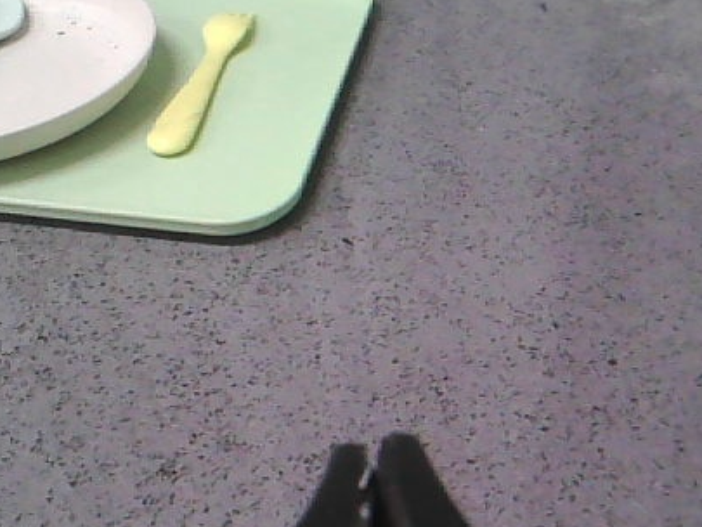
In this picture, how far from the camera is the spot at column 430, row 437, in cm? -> 30.0 cm
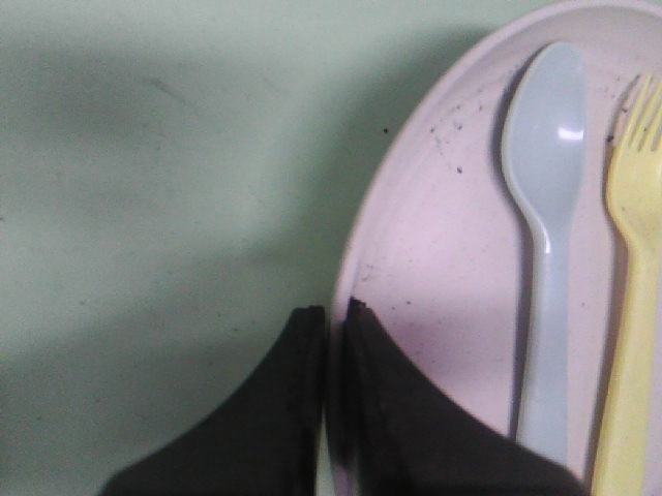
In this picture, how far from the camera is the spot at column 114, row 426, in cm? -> 12.7 cm
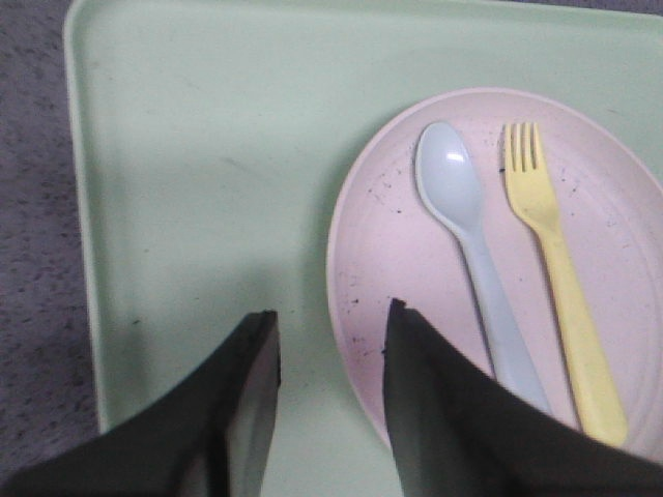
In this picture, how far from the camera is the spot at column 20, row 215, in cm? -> 18.9 cm
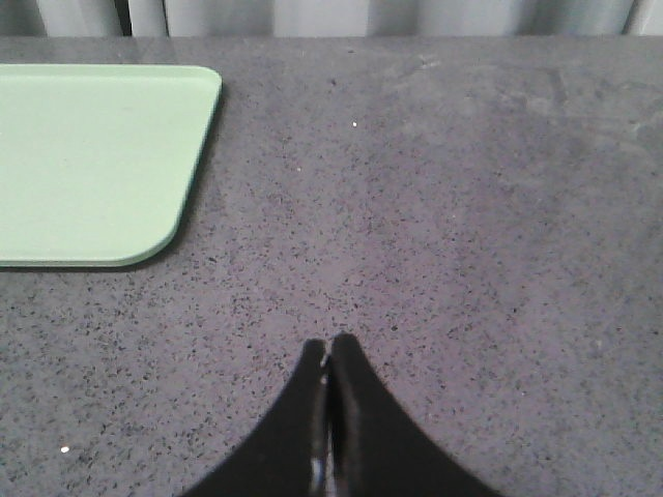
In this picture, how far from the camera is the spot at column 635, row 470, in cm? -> 23.6 cm
